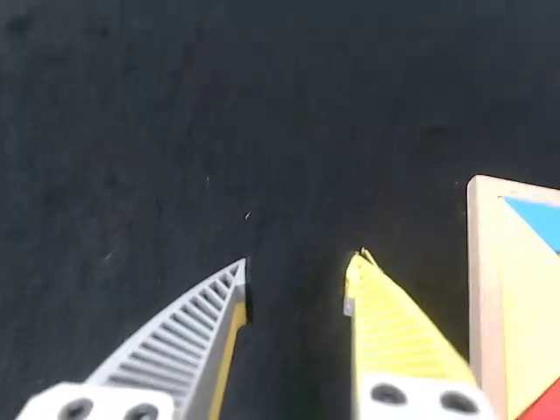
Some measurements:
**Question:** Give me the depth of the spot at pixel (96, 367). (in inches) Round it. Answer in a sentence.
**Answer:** The distance between the lens and the spot at pixel (96, 367) is 6 inches.

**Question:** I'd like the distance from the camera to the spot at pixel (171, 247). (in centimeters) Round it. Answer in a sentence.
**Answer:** The distance from the camera to the spot at pixel (171, 247) is 18 centimeters.

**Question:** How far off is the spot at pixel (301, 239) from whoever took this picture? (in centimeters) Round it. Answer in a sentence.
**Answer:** The range from the camera to the spot at pixel (301, 239) is 18 centimeters.

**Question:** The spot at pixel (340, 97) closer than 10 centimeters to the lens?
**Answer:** no

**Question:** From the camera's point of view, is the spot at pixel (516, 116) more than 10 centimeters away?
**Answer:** yes

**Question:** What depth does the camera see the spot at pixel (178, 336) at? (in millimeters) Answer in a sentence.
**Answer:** The spot at pixel (178, 336) appears at a camera distance of 93 millimeters.

